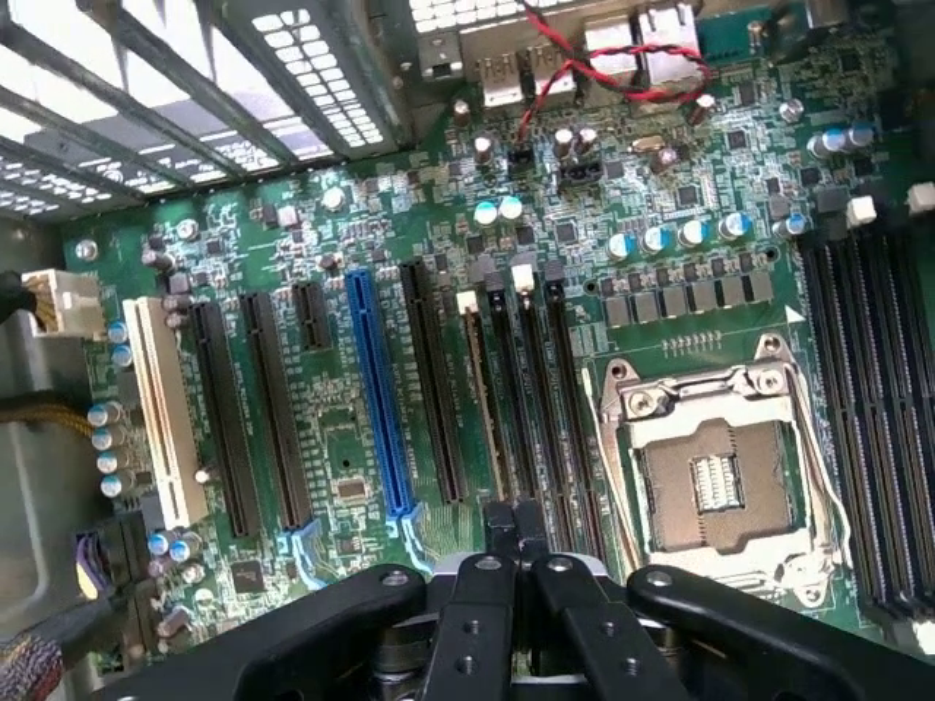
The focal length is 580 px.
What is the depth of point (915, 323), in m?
0.200
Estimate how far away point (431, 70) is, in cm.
18.7
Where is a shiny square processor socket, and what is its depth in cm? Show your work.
Position in the image: (723, 484)
Opposite edges: (639, 504), (820, 455)
Apparent size = sqrt((820 - 639)^2 + (504 - 455)^2) = 188 px
Actual size ≈ 6.8 cm
Distance from the camera = focal length * actual size / apparent size = 580 * 6.8 / 188 = 21.0 cm
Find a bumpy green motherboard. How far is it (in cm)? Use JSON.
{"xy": [344, 424], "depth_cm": 21.9}
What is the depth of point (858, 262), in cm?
20.3
